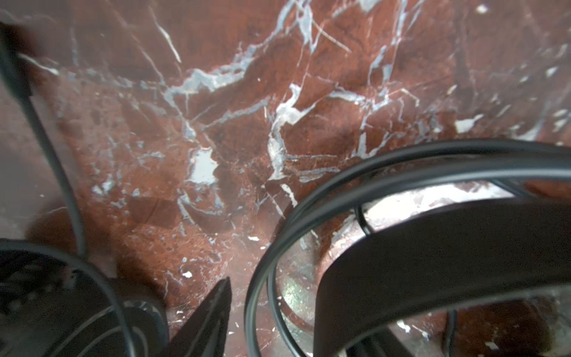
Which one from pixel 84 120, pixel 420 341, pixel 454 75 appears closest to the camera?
pixel 454 75

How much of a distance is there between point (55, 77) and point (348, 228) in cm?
16.1

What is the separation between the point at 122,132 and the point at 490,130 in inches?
6.63

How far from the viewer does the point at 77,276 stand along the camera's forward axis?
111 mm

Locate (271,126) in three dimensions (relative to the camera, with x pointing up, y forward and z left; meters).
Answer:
(0.022, 0.092, 0.006)

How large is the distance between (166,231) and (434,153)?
5.81 inches

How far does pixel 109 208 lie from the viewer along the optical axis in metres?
0.123

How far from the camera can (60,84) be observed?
97 mm

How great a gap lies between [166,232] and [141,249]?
27 mm

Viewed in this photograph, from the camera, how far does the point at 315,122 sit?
8.9cm

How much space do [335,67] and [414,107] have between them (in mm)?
36

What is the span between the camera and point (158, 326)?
5.42 inches

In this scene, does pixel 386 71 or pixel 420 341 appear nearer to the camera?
pixel 386 71

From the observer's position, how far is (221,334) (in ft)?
0.264

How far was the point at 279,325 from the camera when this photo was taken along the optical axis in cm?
13.4

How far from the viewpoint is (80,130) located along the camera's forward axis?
0.345 feet

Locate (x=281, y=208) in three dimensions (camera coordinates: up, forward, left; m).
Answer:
(-0.015, 0.108, 0.002)

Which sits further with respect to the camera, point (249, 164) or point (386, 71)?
point (249, 164)

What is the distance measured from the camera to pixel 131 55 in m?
0.088

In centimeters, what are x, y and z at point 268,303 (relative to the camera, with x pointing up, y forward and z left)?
(-8.2, 13.9, 1.1)

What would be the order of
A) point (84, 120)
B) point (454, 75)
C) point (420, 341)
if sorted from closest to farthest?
point (454, 75) < point (84, 120) < point (420, 341)

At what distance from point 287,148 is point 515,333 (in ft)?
0.573
